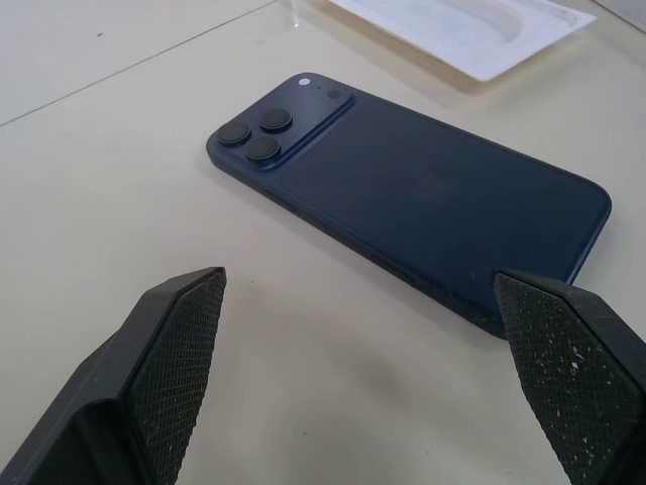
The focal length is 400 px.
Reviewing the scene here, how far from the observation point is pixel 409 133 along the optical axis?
17.8 centimetres

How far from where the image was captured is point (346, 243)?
148mm

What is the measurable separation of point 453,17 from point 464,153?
0.13 m

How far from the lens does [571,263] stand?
133 mm

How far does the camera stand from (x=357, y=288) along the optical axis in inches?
5.85

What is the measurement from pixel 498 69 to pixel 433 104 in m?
0.04

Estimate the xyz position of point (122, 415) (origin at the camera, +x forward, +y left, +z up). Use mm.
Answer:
(56, 28, -24)

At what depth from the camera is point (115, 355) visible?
6.2 centimetres

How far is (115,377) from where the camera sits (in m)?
0.06

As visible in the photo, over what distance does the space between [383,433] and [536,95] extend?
194 millimetres

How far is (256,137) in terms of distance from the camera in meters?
0.18

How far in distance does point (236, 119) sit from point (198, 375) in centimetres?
14.5

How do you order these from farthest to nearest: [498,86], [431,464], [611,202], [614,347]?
[498,86]
[611,202]
[431,464]
[614,347]

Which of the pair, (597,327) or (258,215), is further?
(258,215)

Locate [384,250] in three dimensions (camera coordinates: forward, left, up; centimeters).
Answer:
(13.9, -2.1, -0.2)

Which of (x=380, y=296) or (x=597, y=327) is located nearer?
(x=597, y=327)

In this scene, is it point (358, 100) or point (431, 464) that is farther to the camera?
point (358, 100)

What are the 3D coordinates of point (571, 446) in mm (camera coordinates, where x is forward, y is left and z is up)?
(71, -45, -36)

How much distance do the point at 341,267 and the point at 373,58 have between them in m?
0.15

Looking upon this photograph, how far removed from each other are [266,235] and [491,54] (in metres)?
0.16

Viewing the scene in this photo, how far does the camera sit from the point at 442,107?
0.699 feet

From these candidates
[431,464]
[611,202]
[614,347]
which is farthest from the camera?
[611,202]

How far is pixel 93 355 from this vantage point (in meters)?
0.07
